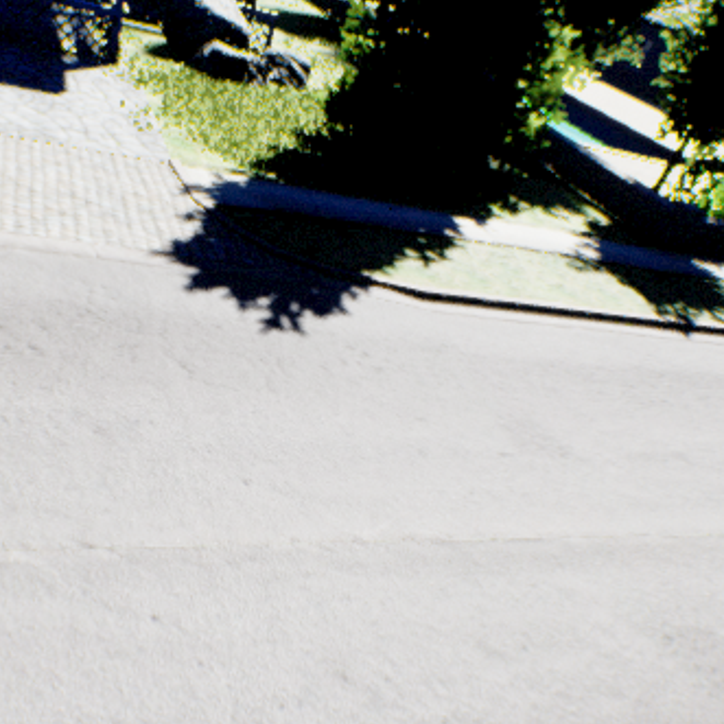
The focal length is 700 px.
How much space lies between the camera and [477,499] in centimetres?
675

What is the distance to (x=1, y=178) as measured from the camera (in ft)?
28.7

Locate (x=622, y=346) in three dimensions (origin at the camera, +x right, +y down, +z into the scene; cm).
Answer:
(378, -17, 1118)

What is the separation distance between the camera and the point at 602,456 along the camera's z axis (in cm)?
825

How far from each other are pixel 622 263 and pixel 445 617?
10.7 m

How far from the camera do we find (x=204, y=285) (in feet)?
27.3

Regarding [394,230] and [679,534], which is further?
[394,230]

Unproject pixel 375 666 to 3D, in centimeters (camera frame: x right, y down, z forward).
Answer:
(7, 211, 477)

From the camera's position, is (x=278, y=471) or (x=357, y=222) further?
(x=357, y=222)

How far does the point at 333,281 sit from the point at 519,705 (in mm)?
6029

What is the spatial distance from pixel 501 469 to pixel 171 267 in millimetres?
4474

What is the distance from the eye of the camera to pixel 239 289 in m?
8.54

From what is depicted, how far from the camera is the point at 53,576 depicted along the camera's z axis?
4364 millimetres

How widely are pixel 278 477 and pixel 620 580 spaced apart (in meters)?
3.17

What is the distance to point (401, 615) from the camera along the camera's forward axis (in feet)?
17.1

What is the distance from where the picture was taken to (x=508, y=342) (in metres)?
9.97

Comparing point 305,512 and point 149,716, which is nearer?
point 149,716

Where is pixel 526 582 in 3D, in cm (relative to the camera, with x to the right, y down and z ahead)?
(133, 187, 603)

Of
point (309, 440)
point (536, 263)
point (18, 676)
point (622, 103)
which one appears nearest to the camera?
point (18, 676)

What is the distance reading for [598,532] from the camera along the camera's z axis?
23.0 feet

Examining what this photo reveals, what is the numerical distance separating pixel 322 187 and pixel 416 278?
314cm

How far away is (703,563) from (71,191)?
8564 millimetres

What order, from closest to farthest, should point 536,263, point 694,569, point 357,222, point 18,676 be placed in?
point 18,676 < point 694,569 < point 357,222 < point 536,263
